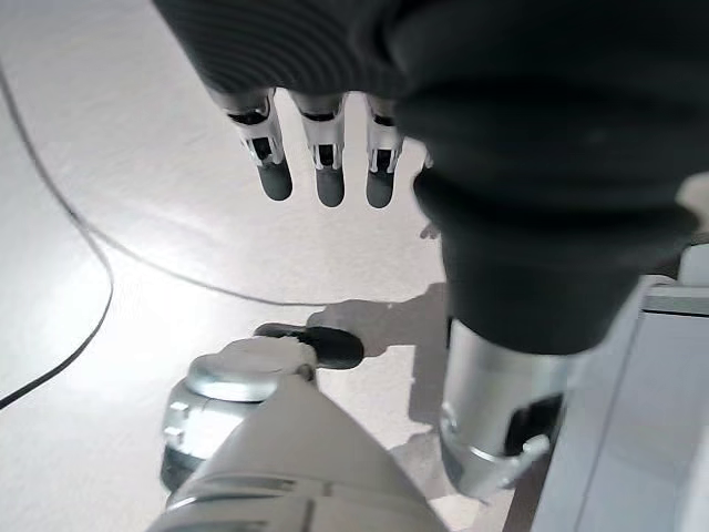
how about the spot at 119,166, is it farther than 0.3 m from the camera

yep

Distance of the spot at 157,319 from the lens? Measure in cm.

The depth is 58.9 cm.

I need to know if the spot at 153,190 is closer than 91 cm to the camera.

yep

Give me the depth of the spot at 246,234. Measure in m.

Close to 0.621 m.

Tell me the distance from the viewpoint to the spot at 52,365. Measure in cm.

55.9 cm or so.

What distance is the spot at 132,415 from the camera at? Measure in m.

Approximately 0.578 m.

